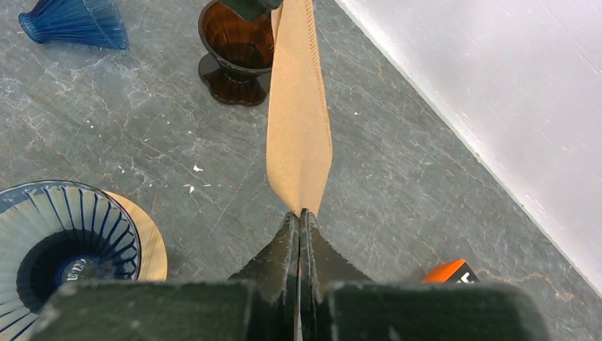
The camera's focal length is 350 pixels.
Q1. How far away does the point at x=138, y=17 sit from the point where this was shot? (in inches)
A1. 17.4

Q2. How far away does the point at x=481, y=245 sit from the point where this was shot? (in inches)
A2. 18.9

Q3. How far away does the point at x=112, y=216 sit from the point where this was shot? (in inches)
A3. 8.9

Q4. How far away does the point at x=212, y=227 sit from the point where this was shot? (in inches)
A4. 14.8

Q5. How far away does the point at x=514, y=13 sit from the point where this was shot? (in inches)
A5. 16.7

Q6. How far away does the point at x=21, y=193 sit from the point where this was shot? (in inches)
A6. 7.8

